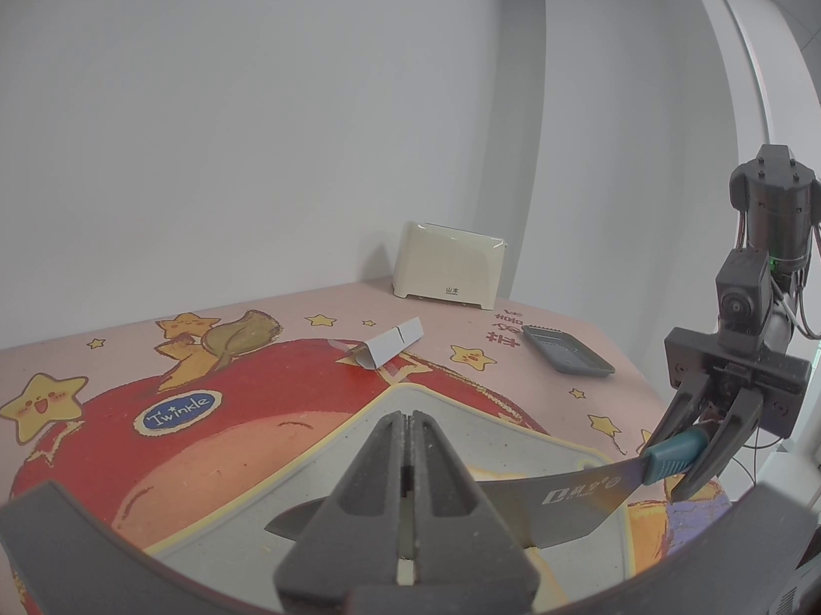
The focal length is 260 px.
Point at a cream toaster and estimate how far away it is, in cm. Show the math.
Location: (449, 263)
Edges: (397, 257), (500, 276)
Apparent size = sqrt((500 - 397)^2 + (276 - 257)^2) = 105 px
Real size ≈ 23.2 cm
Depth = focal length * real size / apparent size = 260 * 23.2 / 105 = 57.4 cm
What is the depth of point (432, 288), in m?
0.545
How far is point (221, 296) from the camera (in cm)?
31.2
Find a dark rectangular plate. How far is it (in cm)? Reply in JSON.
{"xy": [567, 350], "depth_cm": 39.2}
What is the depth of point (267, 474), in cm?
11.6
